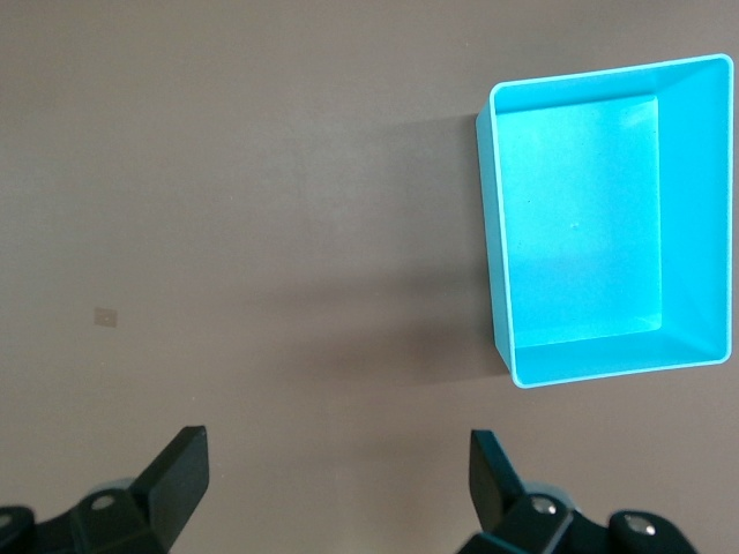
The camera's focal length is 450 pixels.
The blue box at (500, 289) is located 388 millimeters from the end effector's fingertips.
